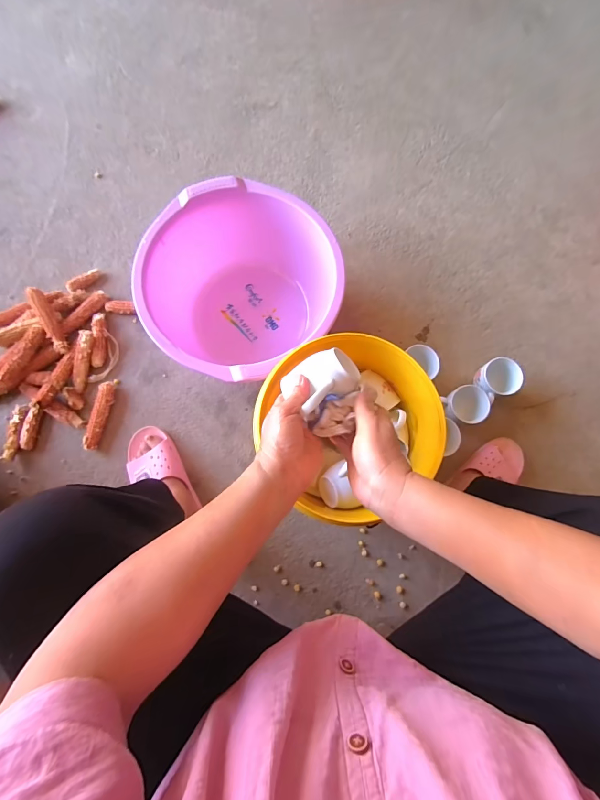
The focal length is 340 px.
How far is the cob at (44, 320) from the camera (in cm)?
72.4
